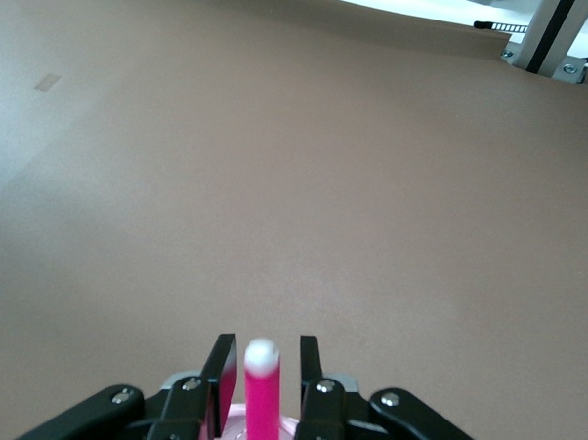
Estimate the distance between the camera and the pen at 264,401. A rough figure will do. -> Around 13 centimetres
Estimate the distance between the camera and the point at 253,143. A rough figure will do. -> Around 39 centimetres
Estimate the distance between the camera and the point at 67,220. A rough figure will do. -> Around 38 centimetres
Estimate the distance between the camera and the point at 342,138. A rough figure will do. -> Around 38 centimetres
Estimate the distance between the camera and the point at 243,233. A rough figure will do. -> Around 34 centimetres
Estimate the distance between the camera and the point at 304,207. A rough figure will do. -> Around 35 centimetres
